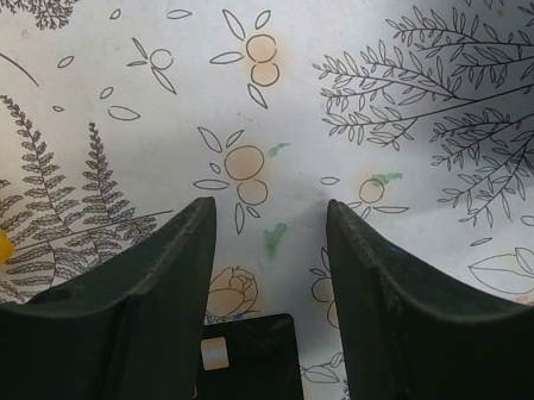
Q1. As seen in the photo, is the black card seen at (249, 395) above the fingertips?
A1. No.

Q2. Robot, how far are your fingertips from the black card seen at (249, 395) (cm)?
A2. The black card seen at (249, 395) is 7 centimeters away.

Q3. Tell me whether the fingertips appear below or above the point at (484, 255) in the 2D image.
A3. The fingertips appear above the point at (484, 255) in the 2D image.

